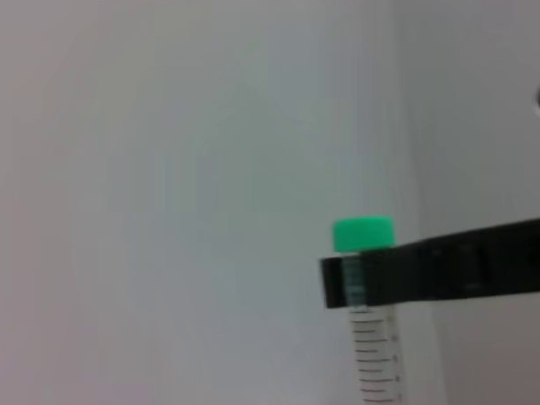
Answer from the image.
closer one (pixel column 179, row 189, pixel column 93, row 207) = pixel column 93, row 207
pixel column 221, row 234 distance from lens (inches) = 16.5
camera range to pixel column 95, row 250 (inches) = 13.0
est. distance pixel column 93, row 207 to pixel column 167, row 144 (inches) = 3.0
more remote of pixel column 222, row 163 and pixel column 135, row 207 = pixel column 222, row 163
pixel column 167, row 144 depth value (inches) = 15.2
Euclidean distance pixel column 222, row 163 to pixel column 179, row 189 (inches) = 2.1
